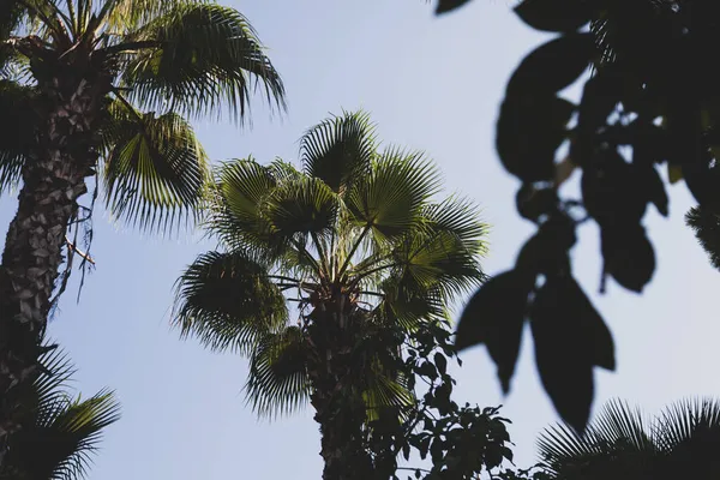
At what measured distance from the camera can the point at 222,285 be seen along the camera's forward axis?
7.03m

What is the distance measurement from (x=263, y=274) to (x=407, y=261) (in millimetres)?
1252

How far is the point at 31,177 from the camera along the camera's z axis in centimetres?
454

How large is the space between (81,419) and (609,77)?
5.60 meters

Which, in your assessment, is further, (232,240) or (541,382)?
(232,240)

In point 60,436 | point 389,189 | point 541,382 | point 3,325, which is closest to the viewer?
point 541,382

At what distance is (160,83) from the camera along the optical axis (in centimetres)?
580

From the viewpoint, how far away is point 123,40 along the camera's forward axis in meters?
5.44

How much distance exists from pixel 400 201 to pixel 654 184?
6.21m

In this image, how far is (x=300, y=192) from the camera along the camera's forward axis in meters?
6.58

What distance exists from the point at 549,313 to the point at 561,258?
2.0 inches

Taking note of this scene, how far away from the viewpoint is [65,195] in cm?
450

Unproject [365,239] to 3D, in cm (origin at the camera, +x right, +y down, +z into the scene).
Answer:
(5, -1, 715)

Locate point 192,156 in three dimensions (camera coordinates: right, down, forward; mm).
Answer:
(-1337, -666, 6547)

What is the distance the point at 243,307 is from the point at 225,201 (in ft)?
3.13

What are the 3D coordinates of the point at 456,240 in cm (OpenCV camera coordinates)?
(81, 1, 686)

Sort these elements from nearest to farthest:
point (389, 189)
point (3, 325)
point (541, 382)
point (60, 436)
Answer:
point (541, 382) → point (3, 325) → point (60, 436) → point (389, 189)

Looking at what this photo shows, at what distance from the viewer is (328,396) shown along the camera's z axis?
6.04m

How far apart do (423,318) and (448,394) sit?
115 inches

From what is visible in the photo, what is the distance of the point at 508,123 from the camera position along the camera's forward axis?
0.64 m

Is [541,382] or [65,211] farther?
[65,211]

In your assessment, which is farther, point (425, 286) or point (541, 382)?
point (425, 286)

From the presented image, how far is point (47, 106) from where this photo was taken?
4.73 metres
